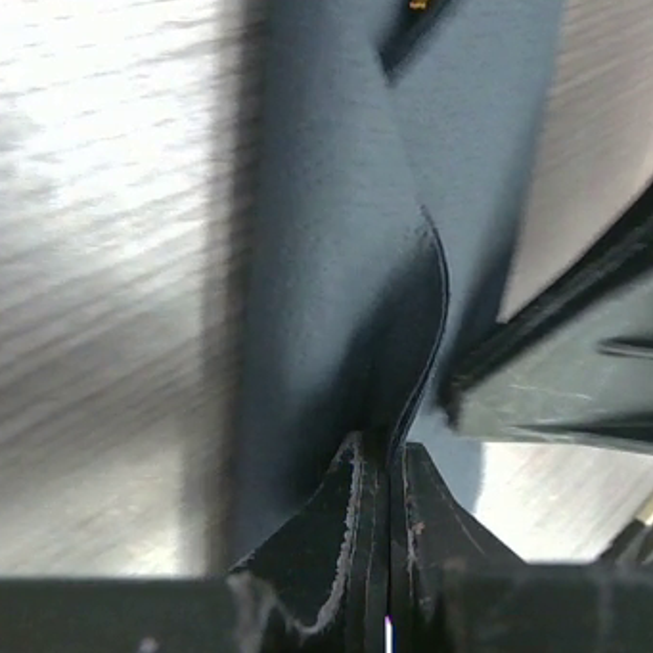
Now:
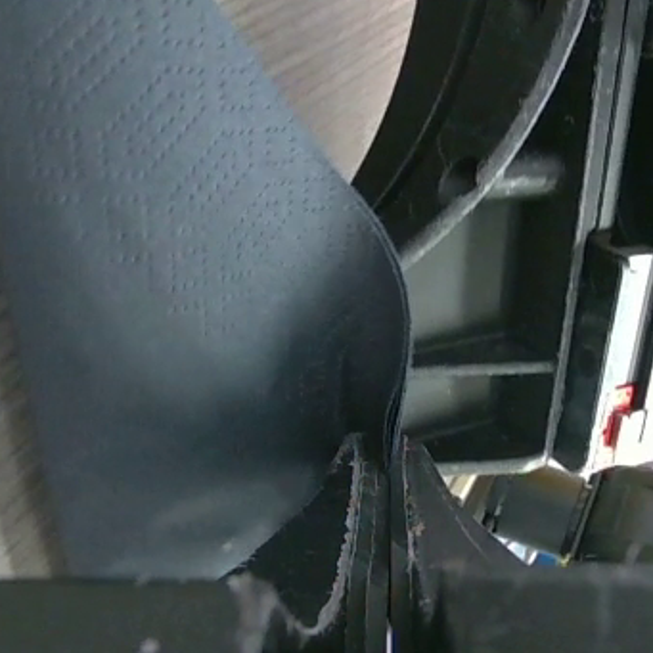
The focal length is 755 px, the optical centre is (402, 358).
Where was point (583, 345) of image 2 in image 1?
out of view
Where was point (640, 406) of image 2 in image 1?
out of view
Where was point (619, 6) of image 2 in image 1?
out of view
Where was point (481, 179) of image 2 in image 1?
out of view
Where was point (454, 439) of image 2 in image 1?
out of view
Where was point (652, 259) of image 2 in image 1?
out of view
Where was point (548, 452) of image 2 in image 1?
out of view
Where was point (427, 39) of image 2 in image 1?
out of view
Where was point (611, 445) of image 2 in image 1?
out of view
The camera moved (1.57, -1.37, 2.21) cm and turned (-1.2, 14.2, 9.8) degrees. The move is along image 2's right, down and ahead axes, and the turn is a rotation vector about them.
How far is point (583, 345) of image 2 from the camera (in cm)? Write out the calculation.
Match in image 1: out of view, so can't triangulate
Depth ~ 15.2 cm
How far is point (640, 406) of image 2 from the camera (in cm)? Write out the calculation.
Match in image 1: out of view, so can't triangulate
Depth ~ 15.6 cm
